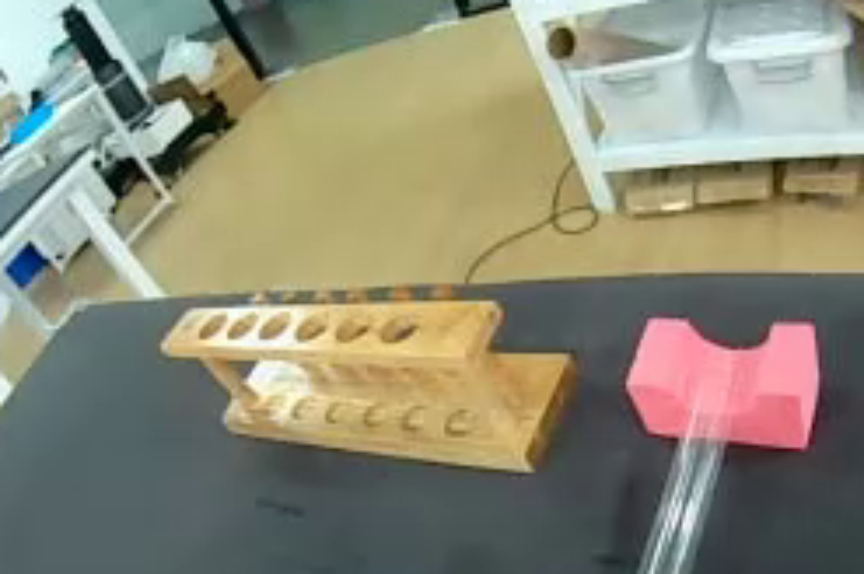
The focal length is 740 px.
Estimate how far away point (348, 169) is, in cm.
263.2
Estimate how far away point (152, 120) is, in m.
3.257
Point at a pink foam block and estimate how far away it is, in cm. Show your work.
Position in the image: (767, 411)
Edge pixels: (627, 380), (816, 385)
Size in the image = sqrt((816 - 627)^2 + (385 - 380)^2) = 189 px
Physical size: about 8.4 cm
Distance = focal length * physical size / size in the image = 740 * 8.4 / 189 = 32.9 cm
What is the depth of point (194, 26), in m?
3.941
